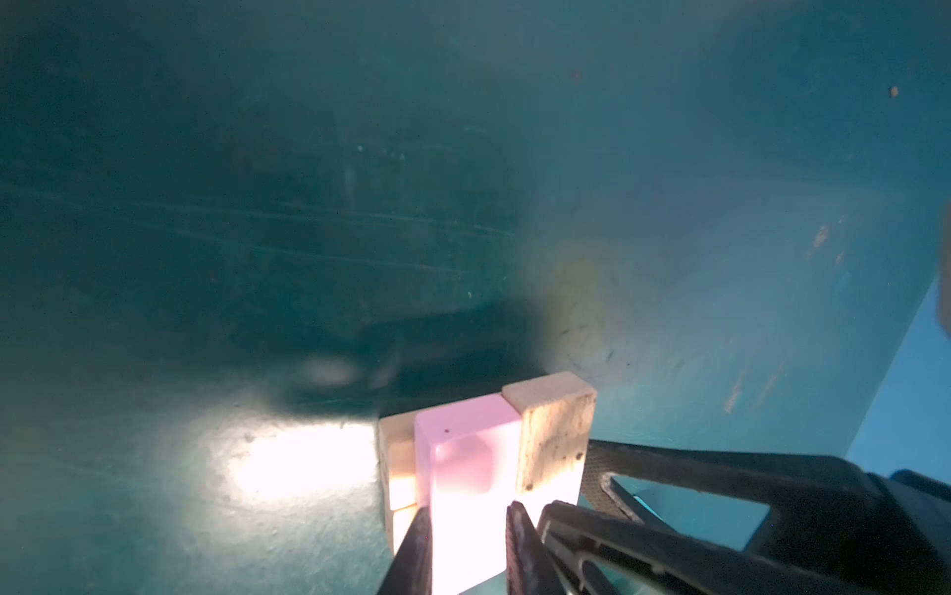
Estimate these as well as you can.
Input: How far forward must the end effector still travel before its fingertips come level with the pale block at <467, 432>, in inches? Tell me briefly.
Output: Estimated 0.3 inches.
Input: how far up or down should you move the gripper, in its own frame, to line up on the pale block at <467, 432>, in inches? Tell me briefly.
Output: Move the gripper 0.8 inches up.
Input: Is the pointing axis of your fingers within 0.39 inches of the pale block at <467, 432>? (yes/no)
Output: No.
